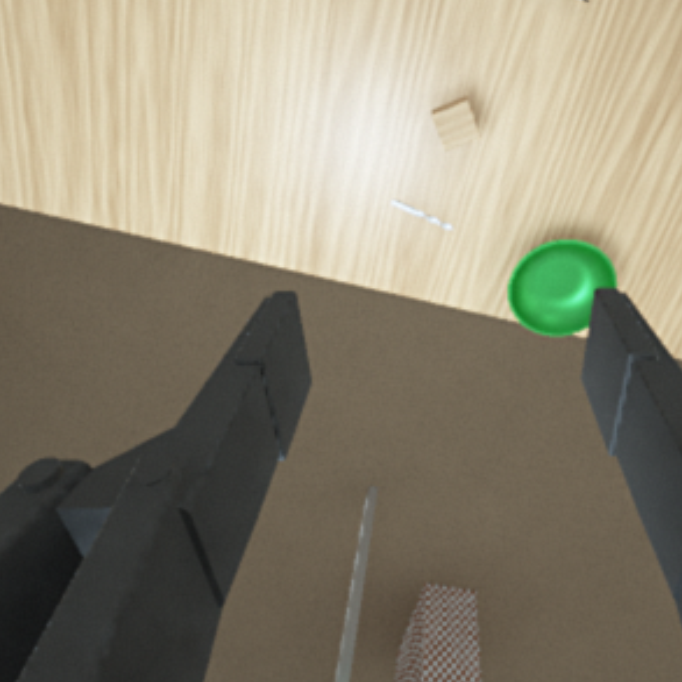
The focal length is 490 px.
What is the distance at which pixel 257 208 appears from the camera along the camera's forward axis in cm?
45.2

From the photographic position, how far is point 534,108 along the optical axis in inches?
13.78

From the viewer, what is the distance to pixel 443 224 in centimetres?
42.0

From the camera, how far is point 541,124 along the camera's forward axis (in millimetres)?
356

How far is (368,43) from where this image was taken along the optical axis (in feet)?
1.157

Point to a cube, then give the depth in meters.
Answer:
(455, 124), 0.345 meters

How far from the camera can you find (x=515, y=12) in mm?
316

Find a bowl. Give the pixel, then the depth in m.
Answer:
(559, 287), 0.430 m

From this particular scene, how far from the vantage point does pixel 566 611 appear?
2164 mm

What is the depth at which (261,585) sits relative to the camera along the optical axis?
2.352 m
